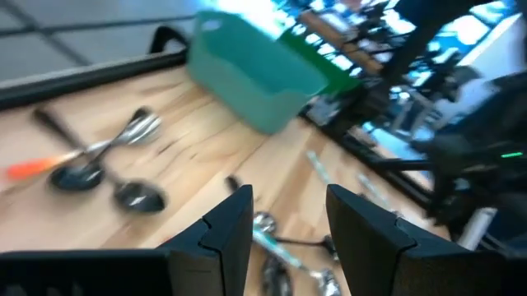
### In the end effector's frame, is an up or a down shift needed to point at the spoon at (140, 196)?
down

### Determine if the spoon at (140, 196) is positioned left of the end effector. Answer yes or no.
Yes.

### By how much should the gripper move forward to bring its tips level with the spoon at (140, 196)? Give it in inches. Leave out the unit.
6.4

